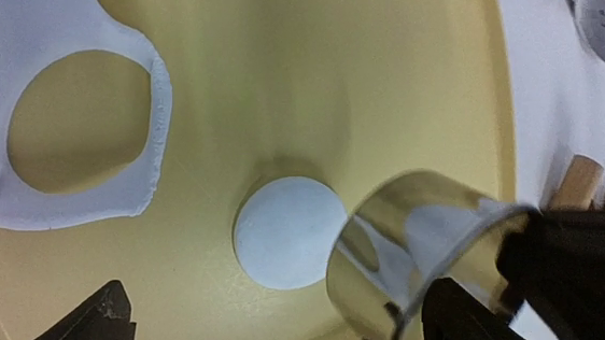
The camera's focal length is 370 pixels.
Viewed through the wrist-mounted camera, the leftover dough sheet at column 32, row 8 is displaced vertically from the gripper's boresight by 7.6 cm up.
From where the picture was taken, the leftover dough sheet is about 11.3 cm away.
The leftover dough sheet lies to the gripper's left.
